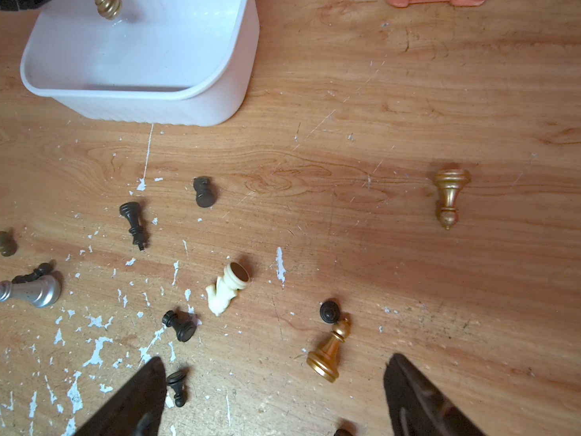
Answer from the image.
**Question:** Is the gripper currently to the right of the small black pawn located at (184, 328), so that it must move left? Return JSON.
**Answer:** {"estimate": true}

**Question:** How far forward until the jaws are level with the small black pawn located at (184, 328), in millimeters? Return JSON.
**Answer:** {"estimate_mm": 101}

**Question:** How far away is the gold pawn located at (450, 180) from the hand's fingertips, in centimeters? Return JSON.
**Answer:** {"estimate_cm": 18.5}

